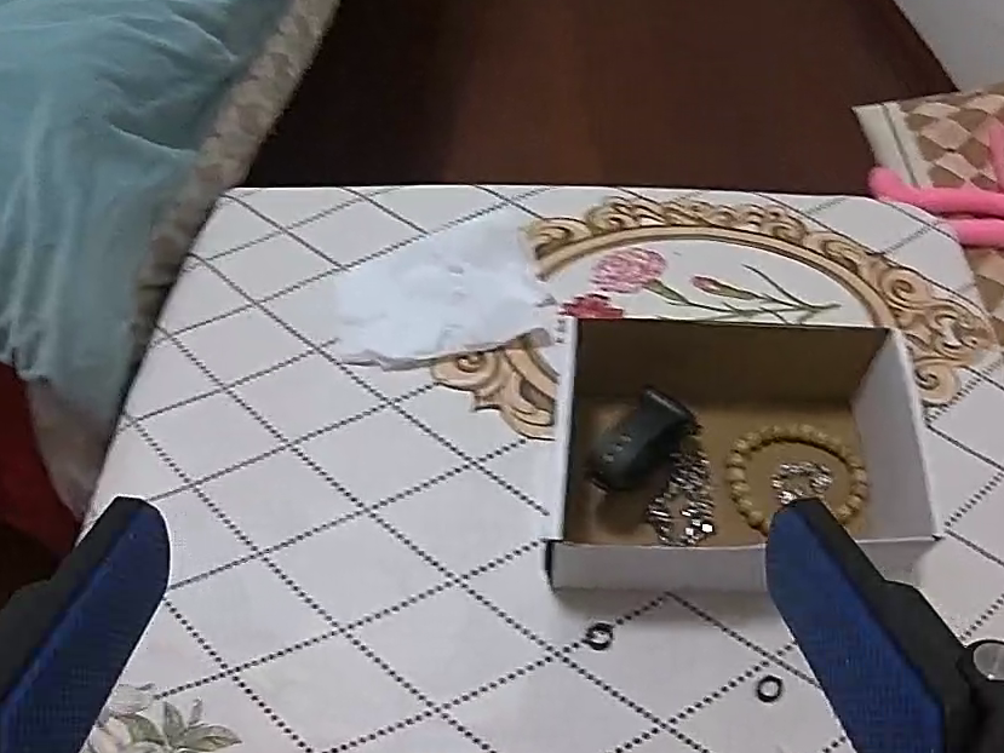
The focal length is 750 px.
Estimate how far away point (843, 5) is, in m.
1.519
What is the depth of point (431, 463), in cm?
39.3
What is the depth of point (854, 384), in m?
0.372
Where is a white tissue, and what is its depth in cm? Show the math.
Position in the image: (460, 288)
Endpoints: (338, 327), (533, 269)
Apparent size = √((533 − 338)² + (327 − 269)²) = 203 px
Actual size ≈ 12.6 cm
Distance from the camera = focal length × actual size / apparent size = 750 × 12.6 / 203 = 46.6 cm
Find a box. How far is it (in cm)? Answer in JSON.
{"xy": [844, 381], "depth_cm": 37.1}
